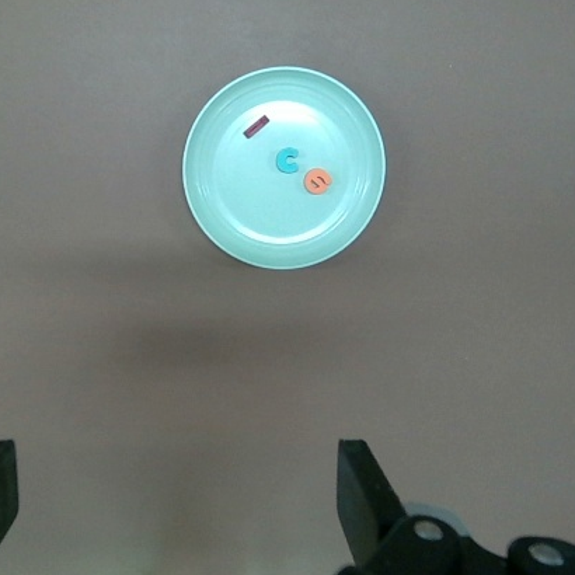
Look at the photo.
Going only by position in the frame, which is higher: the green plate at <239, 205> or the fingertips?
The green plate at <239, 205> is higher in the frame.
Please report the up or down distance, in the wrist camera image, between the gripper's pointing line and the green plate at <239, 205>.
6.9 centimeters up.
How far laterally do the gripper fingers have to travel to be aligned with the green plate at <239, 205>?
Around 3.6 centimeters to the right.
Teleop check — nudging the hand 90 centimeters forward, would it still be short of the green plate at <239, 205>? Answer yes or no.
no
